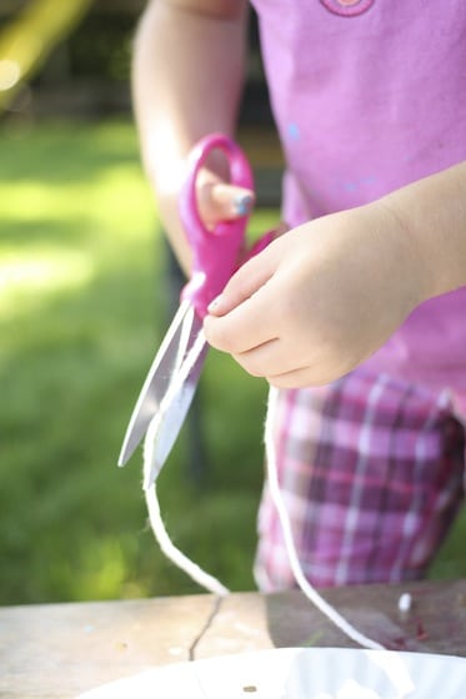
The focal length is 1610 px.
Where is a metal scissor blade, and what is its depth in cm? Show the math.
Location: (158, 380)
Opposite edges: (120, 464), (190, 305)
Size in pixels = √((190 - 120)² + (464 - 305)²) = 174 px
Actual size ≈ 6.2 cm
Distance = focal length · actual size / size in pixels = 1610 · 6.2 / 174 = 57.4 cm
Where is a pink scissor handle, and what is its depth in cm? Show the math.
Location: (221, 235)
Opposite edges: (203, 317), (220, 134)
Size in pixels = √((220 - 203)² + (317 - 134)²) = 184 px
Actual size ≈ 7.0 cm
Distance = focal length · actual size / size in pixels = 1610 · 7.0 / 184 = 61.2 cm
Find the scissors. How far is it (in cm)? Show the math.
Location: (193, 311)
Opposite edges: (145, 488), (233, 141)
Size in pixels = √((233 - 145)² + (488 - 141)²) = 358 px
Actual size ≈ 12.9 cm
Distance = focal length · actual size / size in pixels = 1610 · 12.9 / 358 = 58.0 cm
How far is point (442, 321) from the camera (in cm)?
68.5
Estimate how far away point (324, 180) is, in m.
0.68
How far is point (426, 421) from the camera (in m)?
0.72
